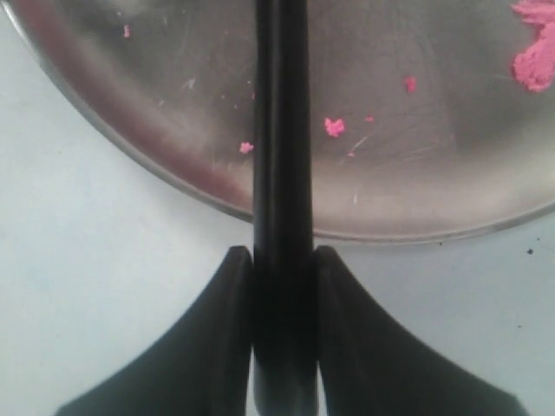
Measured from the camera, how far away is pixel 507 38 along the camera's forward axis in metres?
0.155

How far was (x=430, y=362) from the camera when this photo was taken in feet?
0.223

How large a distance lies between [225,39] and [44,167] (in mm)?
85

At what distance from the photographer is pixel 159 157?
0.155 metres

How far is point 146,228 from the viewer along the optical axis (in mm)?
167

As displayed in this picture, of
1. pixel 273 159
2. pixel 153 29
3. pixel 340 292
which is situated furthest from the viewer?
pixel 153 29

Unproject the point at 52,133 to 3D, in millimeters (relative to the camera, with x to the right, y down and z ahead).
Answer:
(-85, -21, 164)

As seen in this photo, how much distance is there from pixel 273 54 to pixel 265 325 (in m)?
0.074

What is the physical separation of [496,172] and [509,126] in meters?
0.017

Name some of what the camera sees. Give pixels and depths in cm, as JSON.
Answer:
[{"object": "knife handle", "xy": [283, 129], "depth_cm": 11.6}]

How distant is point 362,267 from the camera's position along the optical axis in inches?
6.65

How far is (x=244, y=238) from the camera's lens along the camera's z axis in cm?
16.8

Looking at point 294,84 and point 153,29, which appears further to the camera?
point 153,29

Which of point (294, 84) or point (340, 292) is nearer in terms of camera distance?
point (340, 292)

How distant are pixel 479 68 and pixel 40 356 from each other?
20.2 centimetres

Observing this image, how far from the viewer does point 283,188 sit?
0.114 metres

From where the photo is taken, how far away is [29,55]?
16.1 centimetres

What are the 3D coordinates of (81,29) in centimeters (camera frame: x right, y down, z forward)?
(-6.8, -5.5, 15.0)
